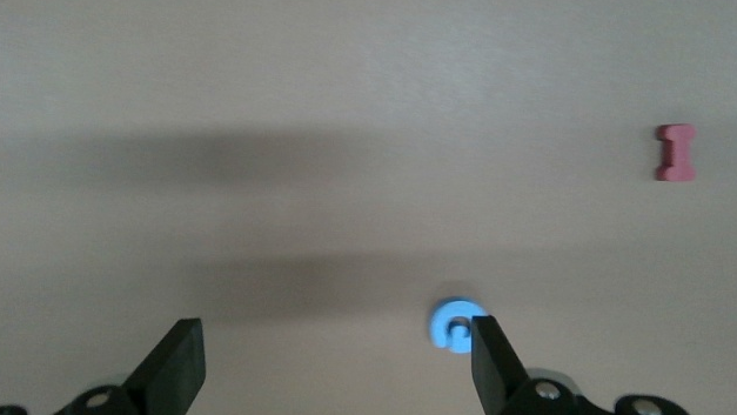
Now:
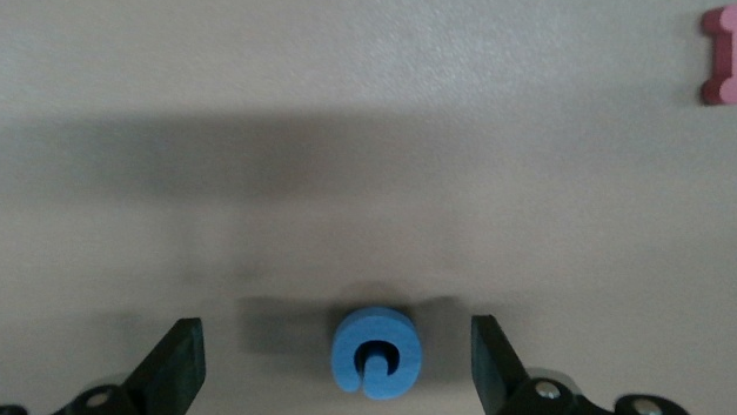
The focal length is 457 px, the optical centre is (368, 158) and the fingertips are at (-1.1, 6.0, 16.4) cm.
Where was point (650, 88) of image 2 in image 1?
[620, 164]
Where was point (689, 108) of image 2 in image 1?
[647, 181]
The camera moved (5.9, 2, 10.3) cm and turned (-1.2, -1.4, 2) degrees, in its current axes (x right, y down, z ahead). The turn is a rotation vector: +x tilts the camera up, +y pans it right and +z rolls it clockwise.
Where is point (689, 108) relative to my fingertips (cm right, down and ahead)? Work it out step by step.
In image 1: (647, 181)
Lens distortion: small
Without the rotation = (647, 181) rotated by (1.2, 1.4, -2) degrees = (663, 162)
Parallax in y = 162 − 108 = 54 px
Pixels from centre = 162 − 158 = 4 px
Depth = (focal length × move down − pixels from centre × move ahead) / parallax = (457 × 2 − 4 × 10.3) / 54 = (914 − 41.2) / 54 = 872.8 / 54 = 16.2 cm
Right of the camera = (x − centre x) × depth / focal length = (689 − 368) × 16.2 / 457 = 11.4 cm
Down from the camera = (y − centre y) × depth / focal length = (108 − 158) × 16.2 / 457 = -1.8 cm
From the fingertips = (right, down, depth) − fingertips = (11.4, -1.8, 16.2) − (-1.1, 6.0, 16.4) = (12.5, -7.8, -0.2) cm
Would the fingertips close on that exact spot? no
